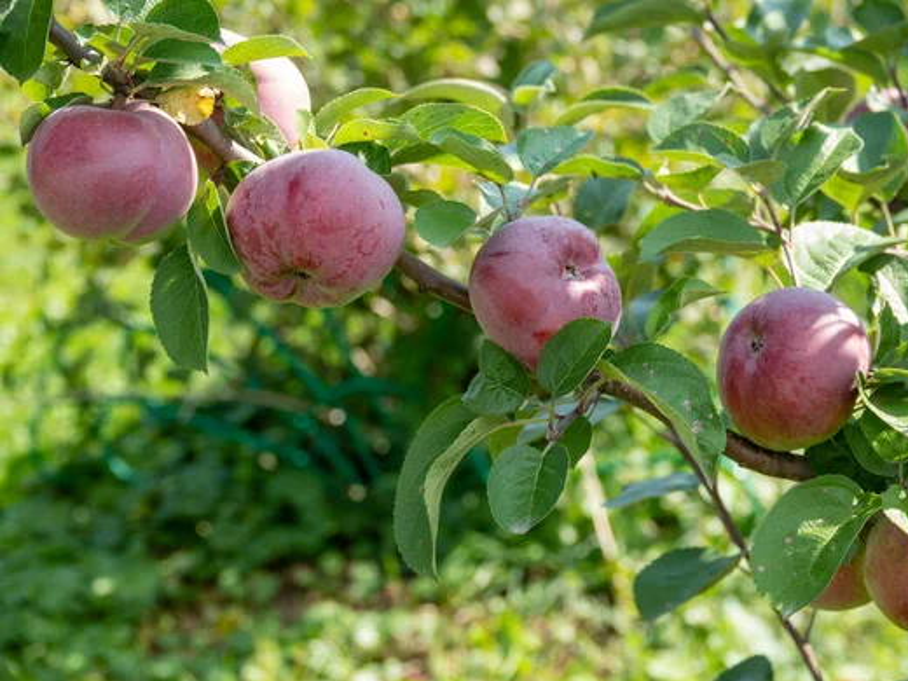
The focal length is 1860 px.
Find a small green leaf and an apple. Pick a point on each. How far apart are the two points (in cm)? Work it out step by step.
Small green leaf: pixel (180, 309), depth ~ 79.8 cm
Apple: pixel (315, 227), depth ~ 75.5 cm
Offset in the image plane ~ 7.0 cm
Depth offset = 79.8 - 75.5 = 4.3 cm
Total distance = sqrt(offset in the image plane**2 + depth offset**2) = sqrt(7.0**2 + 4.3**2) = 8.2 cm
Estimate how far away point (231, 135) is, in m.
0.813
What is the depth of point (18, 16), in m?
0.742
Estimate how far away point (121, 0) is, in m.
0.772
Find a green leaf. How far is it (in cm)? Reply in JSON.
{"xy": [809, 538], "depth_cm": 79.3}
